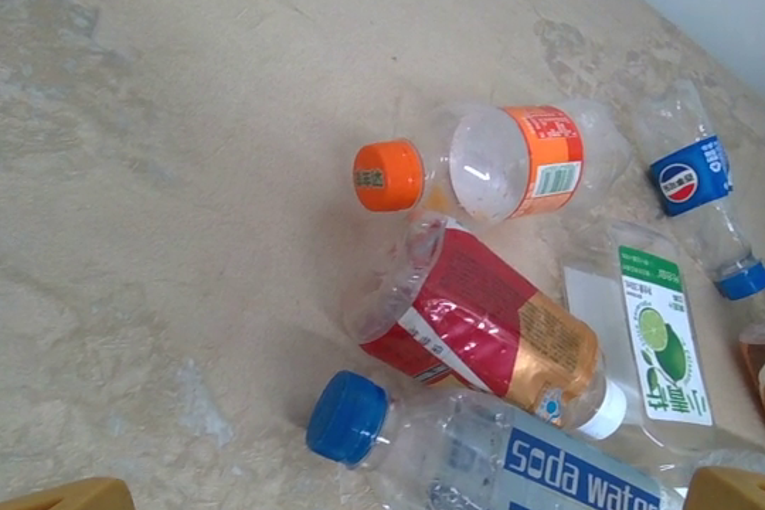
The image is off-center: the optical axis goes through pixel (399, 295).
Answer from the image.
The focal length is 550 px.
With x right, y down, z forward as the camera axes, give the position of the blue label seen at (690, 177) relative to the gripper's fingertips in meters. -> [0.198, -0.114, 0.280]
